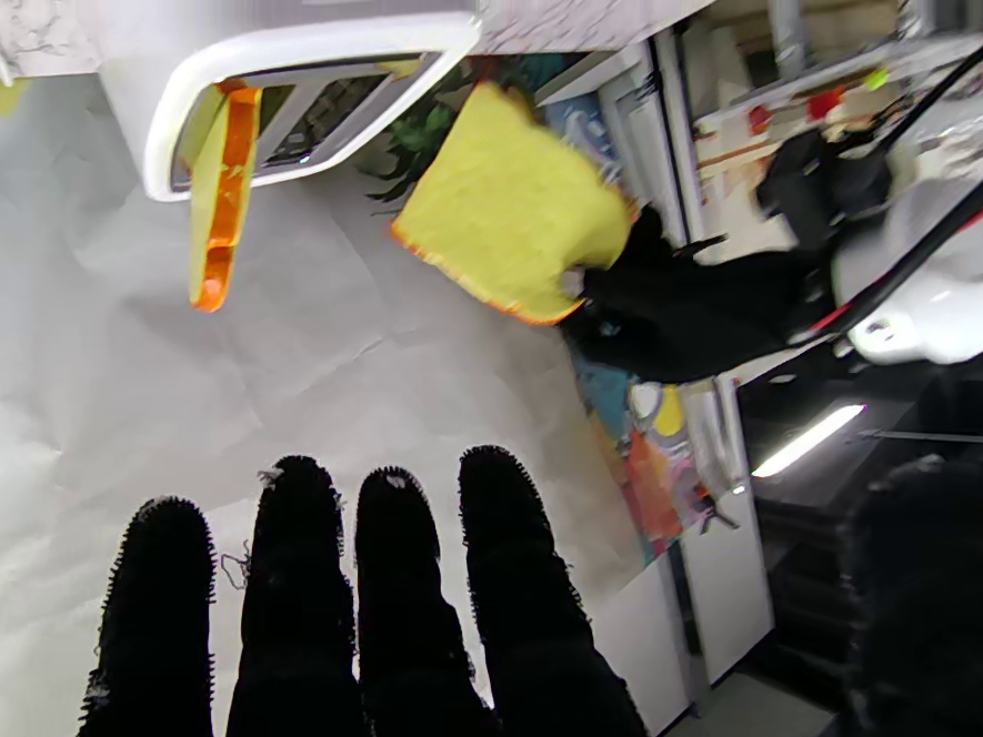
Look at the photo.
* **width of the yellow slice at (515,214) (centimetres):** 10.9
